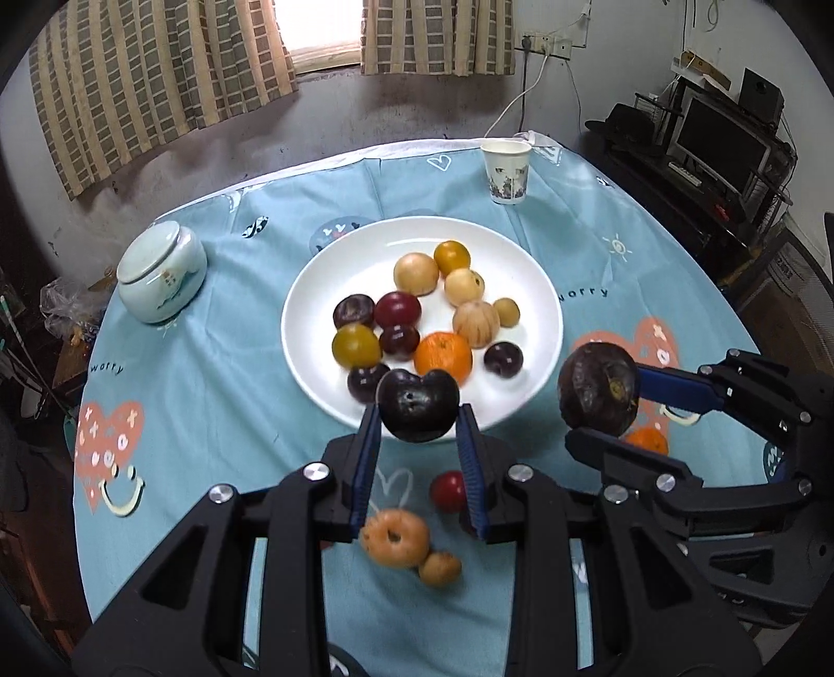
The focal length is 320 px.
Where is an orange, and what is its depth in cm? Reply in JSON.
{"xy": [447, 351], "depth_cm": 23.8}
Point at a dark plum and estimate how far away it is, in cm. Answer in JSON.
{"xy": [502, 358], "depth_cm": 24.9}
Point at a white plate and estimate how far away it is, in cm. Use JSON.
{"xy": [357, 264], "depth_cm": 33.9}
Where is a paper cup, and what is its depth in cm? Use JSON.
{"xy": [505, 156], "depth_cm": 36.4}
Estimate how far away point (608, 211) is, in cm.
40.3
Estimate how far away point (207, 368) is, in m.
0.27
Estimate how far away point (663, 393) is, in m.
0.12
